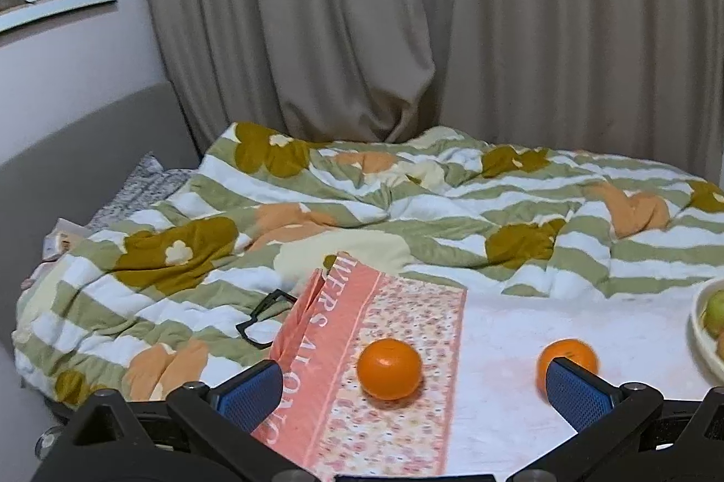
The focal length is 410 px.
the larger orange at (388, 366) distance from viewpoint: 35.0 centimetres
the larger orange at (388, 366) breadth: 5.7 centimetres
